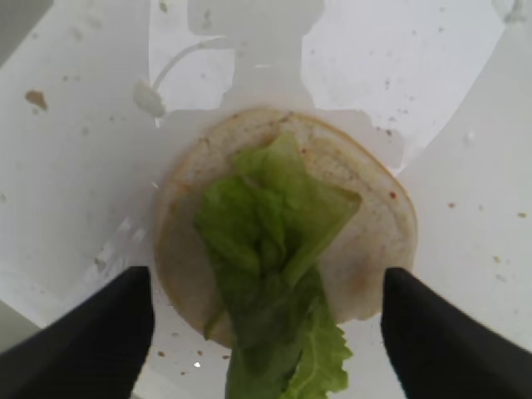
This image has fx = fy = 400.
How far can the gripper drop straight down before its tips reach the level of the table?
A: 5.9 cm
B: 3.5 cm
B
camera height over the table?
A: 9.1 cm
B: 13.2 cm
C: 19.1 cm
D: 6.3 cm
B
